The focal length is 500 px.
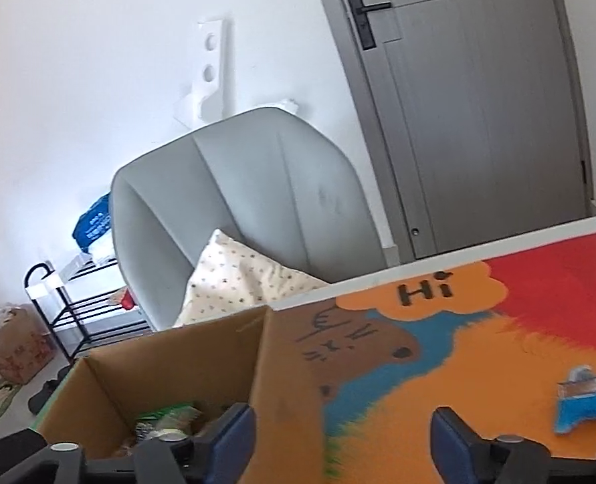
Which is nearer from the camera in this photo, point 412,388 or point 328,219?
point 412,388

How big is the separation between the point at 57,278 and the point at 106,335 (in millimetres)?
456

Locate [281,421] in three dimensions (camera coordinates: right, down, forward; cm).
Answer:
(-0.9, 9.0, 24.0)

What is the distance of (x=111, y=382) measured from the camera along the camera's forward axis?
0.341 m

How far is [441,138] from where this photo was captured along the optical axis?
1821mm

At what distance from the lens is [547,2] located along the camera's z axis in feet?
5.081

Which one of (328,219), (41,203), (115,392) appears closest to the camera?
(115,392)

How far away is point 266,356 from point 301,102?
1.672 m

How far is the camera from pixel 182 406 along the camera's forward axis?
338 millimetres

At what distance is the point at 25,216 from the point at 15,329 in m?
0.582

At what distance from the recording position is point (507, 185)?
1.864 m

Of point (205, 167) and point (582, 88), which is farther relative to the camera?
point (582, 88)

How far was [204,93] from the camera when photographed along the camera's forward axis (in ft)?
5.724

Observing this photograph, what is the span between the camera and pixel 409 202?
1940mm

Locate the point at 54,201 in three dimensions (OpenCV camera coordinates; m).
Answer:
(-1.121, -0.208, 2.106)

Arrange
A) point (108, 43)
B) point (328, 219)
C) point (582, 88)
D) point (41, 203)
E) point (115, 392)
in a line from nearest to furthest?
point (115, 392), point (328, 219), point (582, 88), point (108, 43), point (41, 203)

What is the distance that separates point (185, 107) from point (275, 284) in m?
1.118

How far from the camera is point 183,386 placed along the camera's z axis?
1.102 feet

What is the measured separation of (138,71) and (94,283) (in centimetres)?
97.1

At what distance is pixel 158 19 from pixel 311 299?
1.634m

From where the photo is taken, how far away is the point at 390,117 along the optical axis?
1.813m

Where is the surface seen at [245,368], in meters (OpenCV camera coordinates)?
(-0.036, 0.083, 0.326)

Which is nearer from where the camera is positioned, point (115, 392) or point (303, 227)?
point (115, 392)
